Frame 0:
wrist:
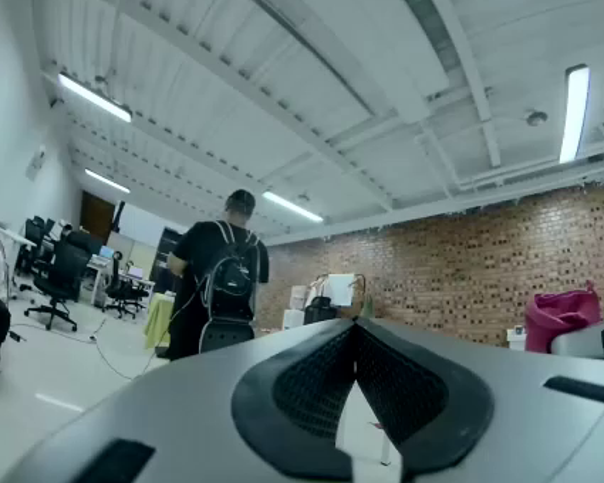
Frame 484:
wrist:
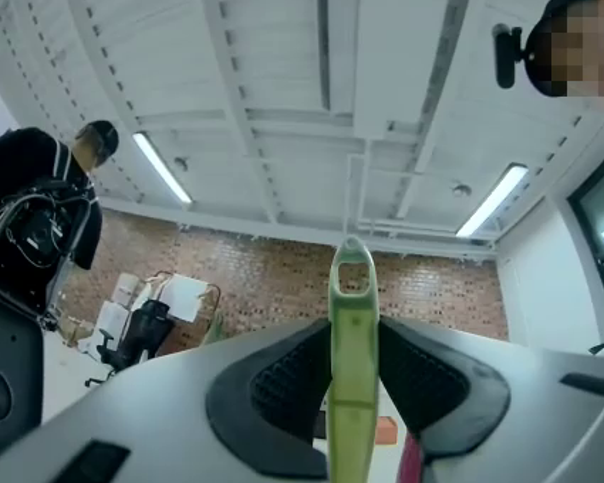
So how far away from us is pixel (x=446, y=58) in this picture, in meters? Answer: 0.95m
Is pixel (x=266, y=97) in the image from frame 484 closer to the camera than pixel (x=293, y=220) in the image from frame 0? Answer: Yes
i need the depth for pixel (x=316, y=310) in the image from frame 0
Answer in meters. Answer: 2.91m
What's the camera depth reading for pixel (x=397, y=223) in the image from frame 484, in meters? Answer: 2.51m
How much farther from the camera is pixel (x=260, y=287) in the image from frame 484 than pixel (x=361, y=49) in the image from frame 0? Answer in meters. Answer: 1.82m
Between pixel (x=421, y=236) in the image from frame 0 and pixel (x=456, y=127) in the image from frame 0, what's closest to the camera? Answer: Pixel (x=456, y=127) in the image from frame 0
